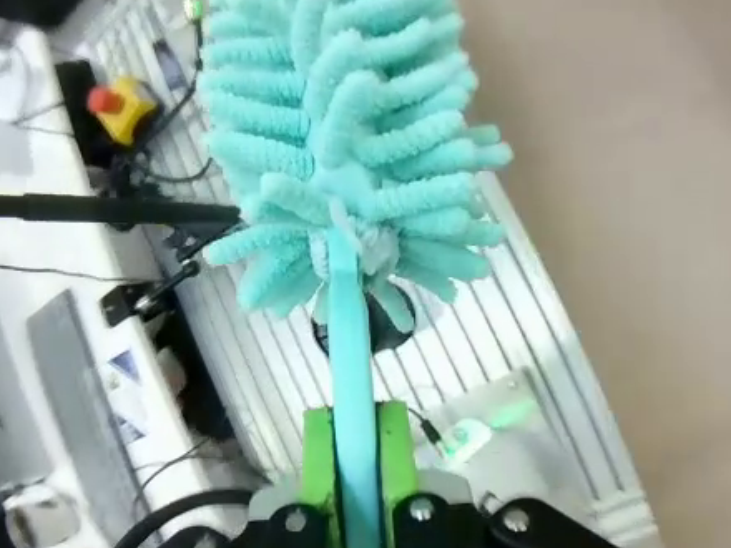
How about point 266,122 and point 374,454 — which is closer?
point 374,454

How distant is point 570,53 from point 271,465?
62.1 cm

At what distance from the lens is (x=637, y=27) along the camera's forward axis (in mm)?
436

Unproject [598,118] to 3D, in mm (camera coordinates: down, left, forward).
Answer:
(-127, -193, 457)

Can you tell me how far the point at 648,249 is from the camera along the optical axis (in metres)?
0.445

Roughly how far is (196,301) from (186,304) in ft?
0.065

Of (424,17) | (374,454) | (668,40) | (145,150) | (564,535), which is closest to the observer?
(564,535)

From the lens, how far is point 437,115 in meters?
0.149

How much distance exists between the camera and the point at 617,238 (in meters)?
0.456

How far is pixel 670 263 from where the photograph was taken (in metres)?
0.437

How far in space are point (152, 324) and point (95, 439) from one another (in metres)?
0.198

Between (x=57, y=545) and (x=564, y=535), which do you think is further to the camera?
(x=57, y=545)

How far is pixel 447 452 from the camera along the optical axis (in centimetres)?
61.7

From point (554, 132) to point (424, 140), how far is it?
1.196 feet

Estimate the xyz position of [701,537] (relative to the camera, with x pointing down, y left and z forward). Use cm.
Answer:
(22.8, -29.2, 42.7)

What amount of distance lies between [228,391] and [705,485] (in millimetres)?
606

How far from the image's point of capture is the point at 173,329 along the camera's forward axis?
0.810 meters

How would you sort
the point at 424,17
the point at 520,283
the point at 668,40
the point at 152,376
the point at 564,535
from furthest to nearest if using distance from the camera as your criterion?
the point at 152,376
the point at 520,283
the point at 668,40
the point at 424,17
the point at 564,535

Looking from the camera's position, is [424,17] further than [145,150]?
No

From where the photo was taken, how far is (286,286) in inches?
6.51

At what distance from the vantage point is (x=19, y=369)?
2.831ft

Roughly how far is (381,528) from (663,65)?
1.478 feet

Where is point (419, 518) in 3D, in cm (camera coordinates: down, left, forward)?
(4.5, -1.0, 10.4)
